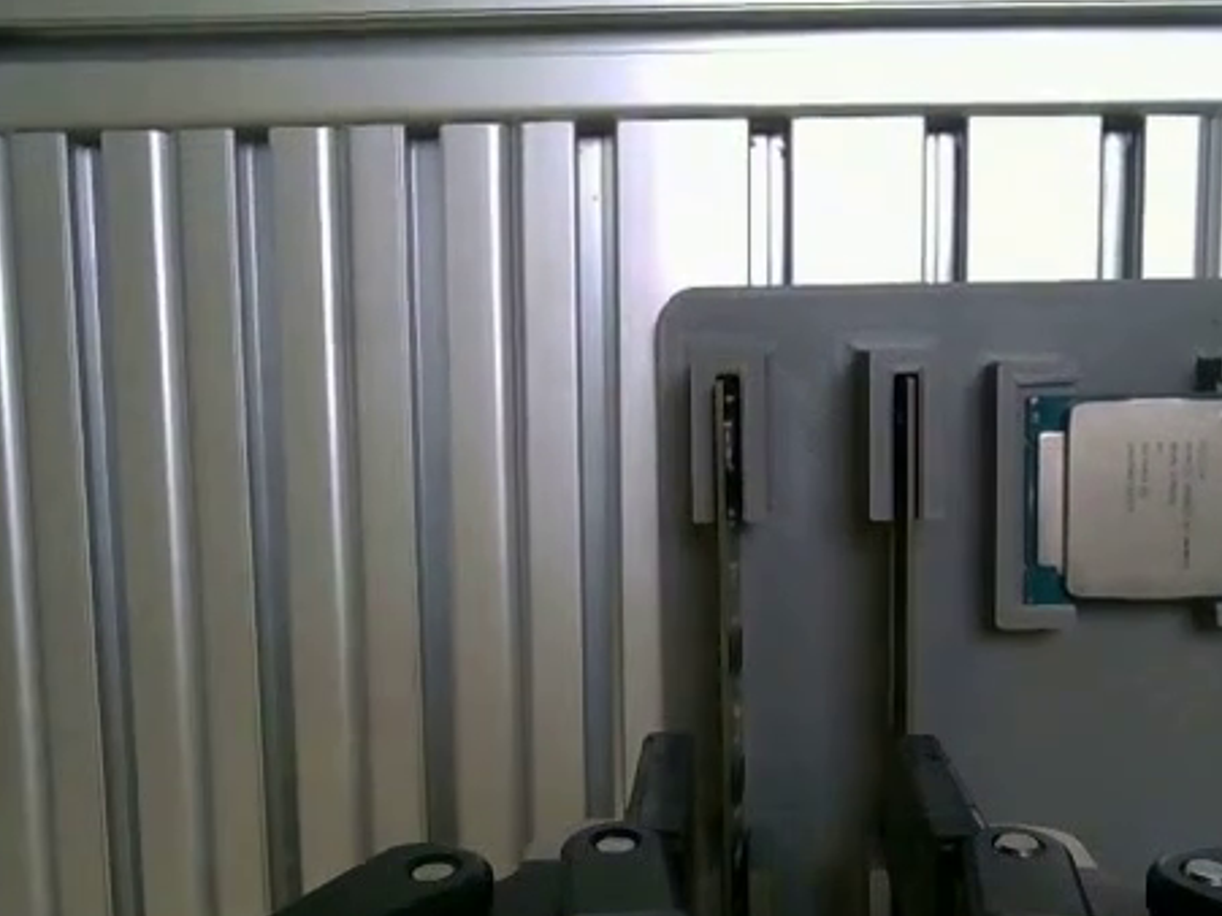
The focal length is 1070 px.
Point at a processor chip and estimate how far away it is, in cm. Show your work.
Position in the image: (1155, 500)
Edges: (1154, 399), (1154, 597)
Size in the image = 597 − 399 = 198 px
Real size ≈ 4.2 cm
Depth = focal length × real size ÷ size in the image = 1070 × 4.2 ÷ 198 = 22.7 cm
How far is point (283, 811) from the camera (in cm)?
26.0
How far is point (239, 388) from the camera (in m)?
0.252
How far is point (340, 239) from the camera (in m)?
0.249
